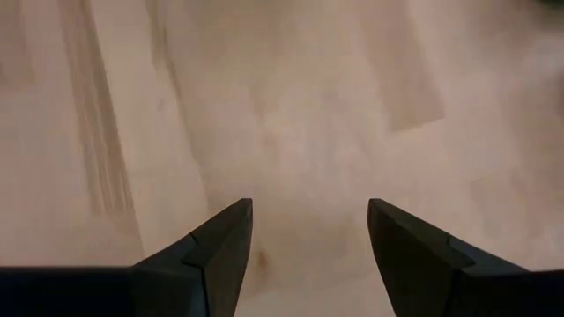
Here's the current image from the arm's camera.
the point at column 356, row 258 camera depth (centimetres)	19
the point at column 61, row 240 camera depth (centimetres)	18
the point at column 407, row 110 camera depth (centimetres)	21
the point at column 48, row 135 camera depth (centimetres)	19
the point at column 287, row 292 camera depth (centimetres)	19
